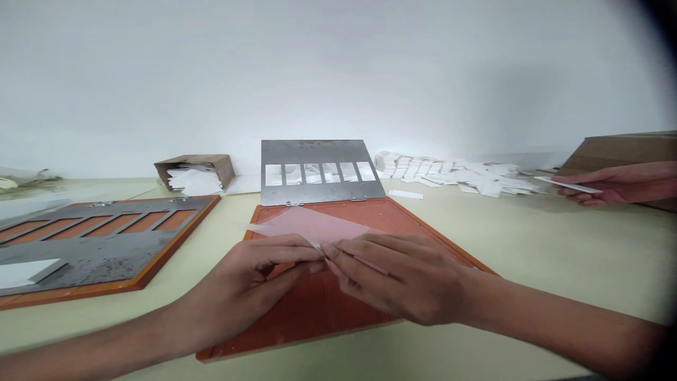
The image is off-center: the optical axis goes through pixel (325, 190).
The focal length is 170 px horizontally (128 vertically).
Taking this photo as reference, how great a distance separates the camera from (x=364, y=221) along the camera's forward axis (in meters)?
0.300

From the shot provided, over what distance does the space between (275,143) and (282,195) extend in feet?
0.660

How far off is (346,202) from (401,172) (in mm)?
327

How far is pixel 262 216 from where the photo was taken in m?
0.319

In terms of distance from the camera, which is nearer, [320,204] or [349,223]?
[349,223]

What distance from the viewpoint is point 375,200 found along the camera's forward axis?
1.262 ft

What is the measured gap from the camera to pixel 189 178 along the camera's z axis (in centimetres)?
44.4

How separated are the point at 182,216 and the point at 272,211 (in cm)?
16.7

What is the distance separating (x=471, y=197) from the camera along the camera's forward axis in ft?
1.427

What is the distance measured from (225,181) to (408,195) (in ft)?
1.742

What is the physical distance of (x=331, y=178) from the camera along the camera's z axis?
0.468 metres

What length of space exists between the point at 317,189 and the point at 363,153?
196mm

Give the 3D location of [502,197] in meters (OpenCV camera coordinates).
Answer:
(0.468, 0.026, 0.440)

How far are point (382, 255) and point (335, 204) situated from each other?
249 millimetres

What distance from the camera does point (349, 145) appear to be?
0.469m

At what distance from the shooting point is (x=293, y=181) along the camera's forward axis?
503mm

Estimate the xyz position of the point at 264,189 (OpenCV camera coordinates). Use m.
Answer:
(-0.133, -0.003, 0.367)

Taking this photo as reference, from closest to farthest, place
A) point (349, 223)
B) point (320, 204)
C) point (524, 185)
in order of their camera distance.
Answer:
point (349, 223), point (320, 204), point (524, 185)

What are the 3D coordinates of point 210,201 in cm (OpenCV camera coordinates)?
(-25.9, 3.4, 37.5)

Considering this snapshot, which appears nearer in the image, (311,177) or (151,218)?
(151,218)

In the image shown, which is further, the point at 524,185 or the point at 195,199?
the point at 524,185

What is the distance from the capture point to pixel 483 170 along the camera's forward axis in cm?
57.5

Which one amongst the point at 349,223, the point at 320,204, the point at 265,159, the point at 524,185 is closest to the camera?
the point at 349,223
